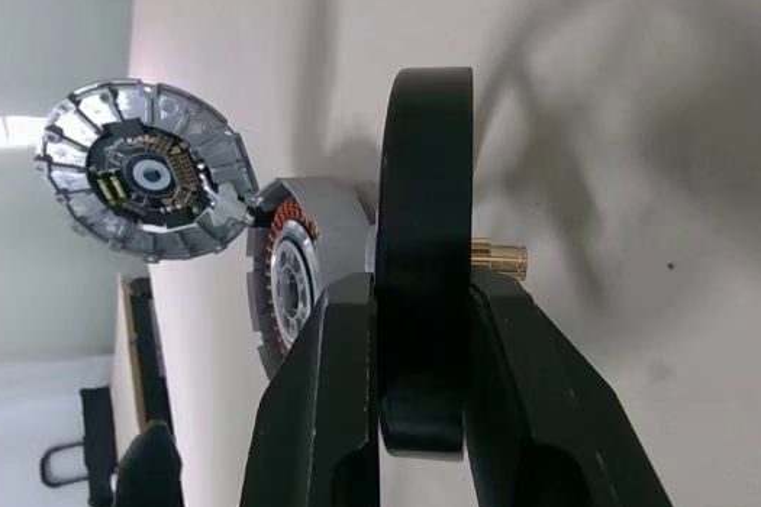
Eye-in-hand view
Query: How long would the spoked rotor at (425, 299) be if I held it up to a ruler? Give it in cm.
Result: Approximately 6.7 centimeters.
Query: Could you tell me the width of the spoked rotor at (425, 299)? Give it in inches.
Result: 0.5 inches, roughly.
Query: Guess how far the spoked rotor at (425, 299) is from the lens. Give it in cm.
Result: Depth: 8.6 centimeters.
